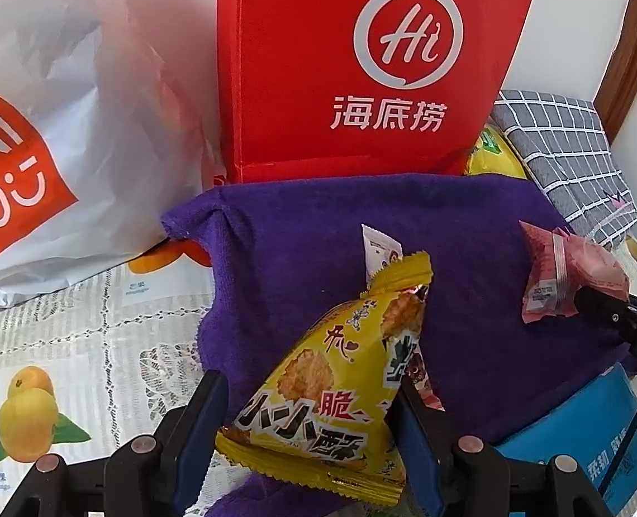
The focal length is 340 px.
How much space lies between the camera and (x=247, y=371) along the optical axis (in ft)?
0.50

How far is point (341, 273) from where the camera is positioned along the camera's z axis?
0.24m

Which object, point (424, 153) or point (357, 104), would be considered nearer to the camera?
point (357, 104)

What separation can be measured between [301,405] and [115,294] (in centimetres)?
17.8

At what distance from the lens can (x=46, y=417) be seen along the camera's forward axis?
142 mm

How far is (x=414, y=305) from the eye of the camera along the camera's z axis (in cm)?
9.1

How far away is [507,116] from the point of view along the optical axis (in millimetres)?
331

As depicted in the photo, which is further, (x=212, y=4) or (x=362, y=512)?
(x=212, y=4)

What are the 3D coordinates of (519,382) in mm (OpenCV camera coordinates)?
(141, 83, 198)

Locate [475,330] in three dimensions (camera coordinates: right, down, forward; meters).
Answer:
(0.112, 0.050, 0.223)

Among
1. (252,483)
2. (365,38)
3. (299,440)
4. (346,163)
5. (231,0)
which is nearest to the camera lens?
(299,440)

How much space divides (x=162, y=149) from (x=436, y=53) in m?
0.19

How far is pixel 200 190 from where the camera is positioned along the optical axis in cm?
24.0

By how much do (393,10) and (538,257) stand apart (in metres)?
0.21

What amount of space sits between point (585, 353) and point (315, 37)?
1.014ft

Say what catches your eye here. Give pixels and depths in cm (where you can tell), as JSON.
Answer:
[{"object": "yellow triangular snack bag", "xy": [334, 388], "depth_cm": 8.9}, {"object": "purple towel", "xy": [300, 249], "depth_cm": 24.8}, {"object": "fruit-print tablecloth", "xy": [50, 349], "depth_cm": 17.0}, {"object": "red paper bag", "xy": [367, 42], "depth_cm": 18.4}, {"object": "blue package", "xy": [590, 439]}]

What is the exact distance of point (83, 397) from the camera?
15.6 centimetres

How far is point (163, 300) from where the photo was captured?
0.683ft
